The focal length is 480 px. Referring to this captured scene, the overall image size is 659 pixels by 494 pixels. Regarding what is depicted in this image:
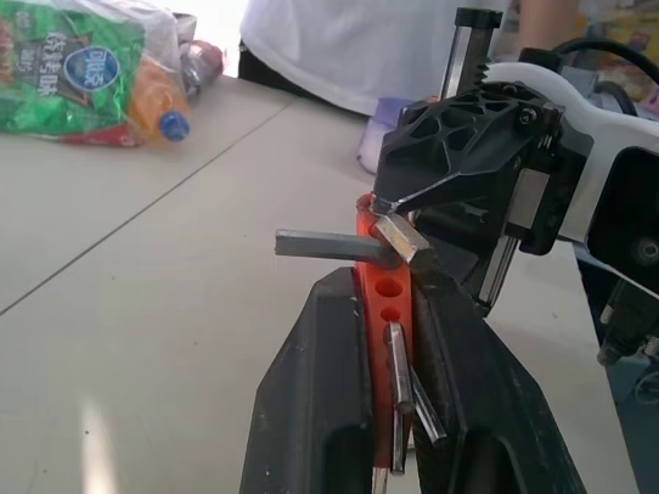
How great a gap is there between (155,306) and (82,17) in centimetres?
34.7

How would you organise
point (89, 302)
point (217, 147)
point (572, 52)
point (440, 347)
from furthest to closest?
1. point (217, 147)
2. point (89, 302)
3. point (572, 52)
4. point (440, 347)

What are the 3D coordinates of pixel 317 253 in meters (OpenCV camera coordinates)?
(-0.002, 0.001, 0.087)

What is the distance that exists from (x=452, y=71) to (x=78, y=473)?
0.226 metres

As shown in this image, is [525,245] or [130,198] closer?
[525,245]

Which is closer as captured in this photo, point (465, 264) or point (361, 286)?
point (361, 286)

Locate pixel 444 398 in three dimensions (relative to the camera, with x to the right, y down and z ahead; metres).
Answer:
(0.015, 0.020, 0.063)

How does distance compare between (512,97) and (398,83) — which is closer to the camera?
(512,97)

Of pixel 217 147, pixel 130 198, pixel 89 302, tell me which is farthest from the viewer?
pixel 217 147

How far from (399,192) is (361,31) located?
608mm

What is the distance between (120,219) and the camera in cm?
37.0

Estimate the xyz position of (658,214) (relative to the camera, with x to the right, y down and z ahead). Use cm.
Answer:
(10.0, -1.0, 14.3)

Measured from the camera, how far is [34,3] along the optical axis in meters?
0.467

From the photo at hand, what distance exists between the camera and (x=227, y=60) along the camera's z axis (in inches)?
26.89

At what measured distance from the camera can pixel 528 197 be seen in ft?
0.509

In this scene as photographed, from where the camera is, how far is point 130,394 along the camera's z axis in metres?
0.249

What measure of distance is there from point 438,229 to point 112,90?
1.330 ft

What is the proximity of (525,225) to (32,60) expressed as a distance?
48.0 cm

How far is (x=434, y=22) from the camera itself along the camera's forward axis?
24.56 inches

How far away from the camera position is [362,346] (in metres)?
0.068

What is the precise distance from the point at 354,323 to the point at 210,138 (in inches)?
19.20

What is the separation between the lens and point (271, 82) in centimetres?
71.9

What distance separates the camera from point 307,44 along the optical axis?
65.7cm
